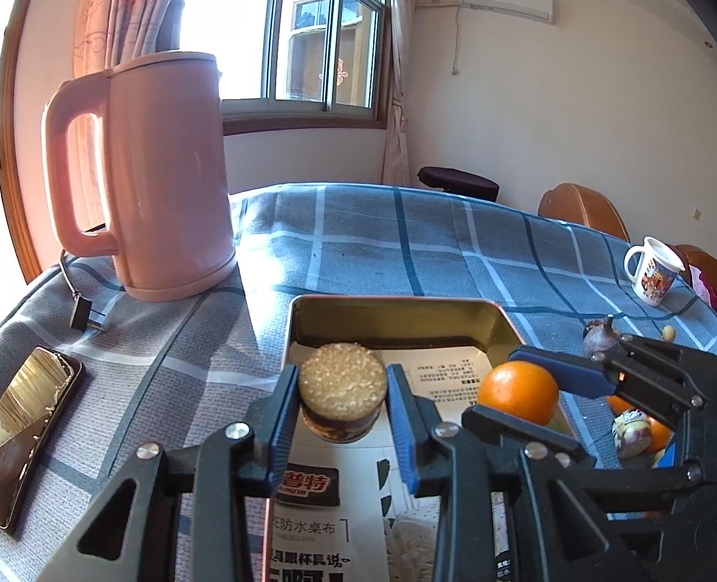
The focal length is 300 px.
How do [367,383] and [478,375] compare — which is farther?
[478,375]

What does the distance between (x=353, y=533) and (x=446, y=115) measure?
2.68m

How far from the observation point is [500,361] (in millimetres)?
201

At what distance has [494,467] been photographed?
66mm

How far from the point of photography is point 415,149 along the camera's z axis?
2390mm

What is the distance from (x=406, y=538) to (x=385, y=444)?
0.06 meters

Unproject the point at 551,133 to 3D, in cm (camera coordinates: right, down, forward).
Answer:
(154.7, -124.9, 179.9)

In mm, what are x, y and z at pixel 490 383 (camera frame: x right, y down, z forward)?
(58, 40, 119)

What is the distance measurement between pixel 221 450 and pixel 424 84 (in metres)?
2.76

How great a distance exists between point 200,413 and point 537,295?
35.4cm

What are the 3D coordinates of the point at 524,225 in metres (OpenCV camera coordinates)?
(0.255, -0.101, 0.407)

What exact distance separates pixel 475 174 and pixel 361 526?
2.61 meters

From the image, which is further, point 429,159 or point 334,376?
point 429,159

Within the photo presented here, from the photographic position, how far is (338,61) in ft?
4.72

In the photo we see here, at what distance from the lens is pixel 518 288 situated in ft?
1.04

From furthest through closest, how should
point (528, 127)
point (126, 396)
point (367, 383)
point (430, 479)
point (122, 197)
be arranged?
point (528, 127), point (122, 197), point (126, 396), point (367, 383), point (430, 479)

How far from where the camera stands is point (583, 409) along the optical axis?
0.18m

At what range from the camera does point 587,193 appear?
116.3 cm

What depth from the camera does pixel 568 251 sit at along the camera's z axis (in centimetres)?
40.3

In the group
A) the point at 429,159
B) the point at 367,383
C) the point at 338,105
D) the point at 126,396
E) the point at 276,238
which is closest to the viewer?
the point at 367,383

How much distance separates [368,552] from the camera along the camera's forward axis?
0.10 metres

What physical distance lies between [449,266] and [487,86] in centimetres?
241.6

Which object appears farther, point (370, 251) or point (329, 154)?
point (329, 154)
